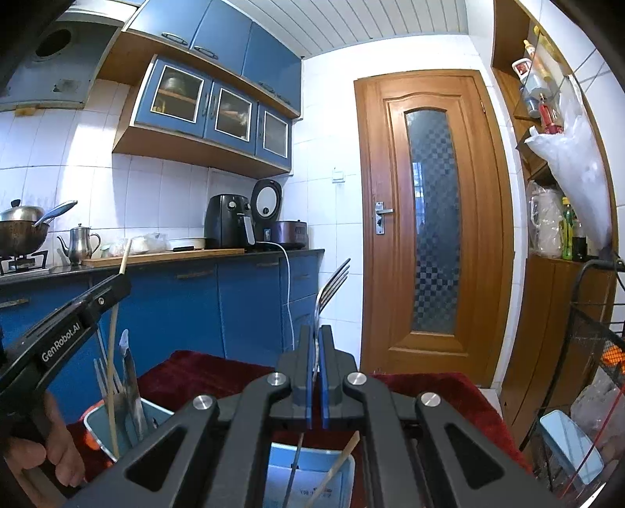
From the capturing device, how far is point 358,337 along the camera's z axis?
1.421m

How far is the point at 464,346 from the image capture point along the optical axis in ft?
3.580

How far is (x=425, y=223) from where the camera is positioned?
3.770ft

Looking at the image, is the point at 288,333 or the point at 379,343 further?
the point at 379,343

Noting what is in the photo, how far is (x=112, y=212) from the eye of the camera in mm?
795

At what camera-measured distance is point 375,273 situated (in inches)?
51.38

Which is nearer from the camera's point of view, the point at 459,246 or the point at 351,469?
the point at 351,469

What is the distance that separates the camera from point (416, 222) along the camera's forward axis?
1171 mm

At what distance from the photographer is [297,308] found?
129.8 centimetres

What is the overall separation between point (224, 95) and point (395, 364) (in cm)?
177.2

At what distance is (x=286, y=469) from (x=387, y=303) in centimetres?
125.3

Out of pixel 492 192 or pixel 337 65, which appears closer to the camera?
pixel 492 192

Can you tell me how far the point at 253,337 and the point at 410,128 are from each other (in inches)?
53.91

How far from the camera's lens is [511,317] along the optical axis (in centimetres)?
94.2

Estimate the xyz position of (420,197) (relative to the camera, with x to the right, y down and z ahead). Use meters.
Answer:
(0.570, -0.394, 1.144)

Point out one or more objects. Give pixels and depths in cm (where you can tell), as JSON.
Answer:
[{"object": "dark red cloth", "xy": [218, 371], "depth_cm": 38.6}, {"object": "wooden door", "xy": [433, 218], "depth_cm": 112.7}, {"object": "black wire rack", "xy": [586, 352]}, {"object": "metal fork", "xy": [332, 285]}, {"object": "blue kitchen counter", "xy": [170, 296], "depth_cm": 65.5}, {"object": "chopstick", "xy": [340, 464], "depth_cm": 10.2}]

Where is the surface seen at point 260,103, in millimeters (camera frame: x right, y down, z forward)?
(-322, -1023, 1172)

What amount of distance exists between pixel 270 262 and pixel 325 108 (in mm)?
1128
